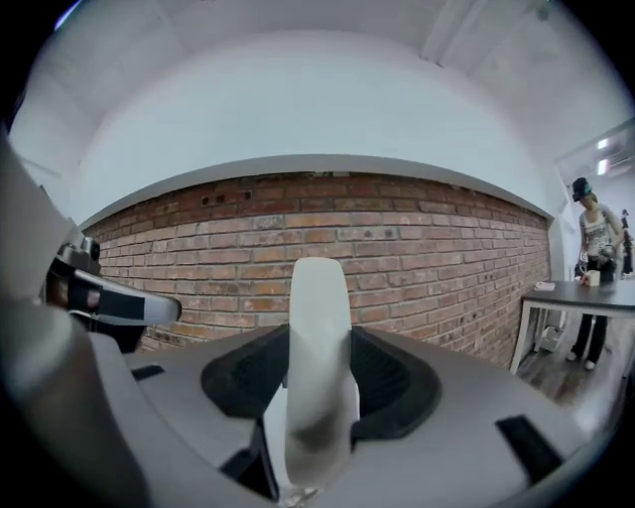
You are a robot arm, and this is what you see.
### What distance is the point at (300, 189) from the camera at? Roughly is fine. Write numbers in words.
Fifty-six centimetres

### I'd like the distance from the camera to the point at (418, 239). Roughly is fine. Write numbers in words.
Fifty-six centimetres

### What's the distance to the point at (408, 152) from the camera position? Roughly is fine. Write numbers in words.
Forty-three centimetres

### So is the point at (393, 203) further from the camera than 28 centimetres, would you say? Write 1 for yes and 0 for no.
1

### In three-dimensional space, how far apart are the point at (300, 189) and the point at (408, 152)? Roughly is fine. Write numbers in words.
Forty-two centimetres

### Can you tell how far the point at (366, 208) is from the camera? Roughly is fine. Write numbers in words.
Fifty-six centimetres

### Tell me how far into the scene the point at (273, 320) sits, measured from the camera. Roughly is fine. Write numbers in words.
Fifty-one centimetres

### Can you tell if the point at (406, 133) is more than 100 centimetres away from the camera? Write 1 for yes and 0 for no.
0

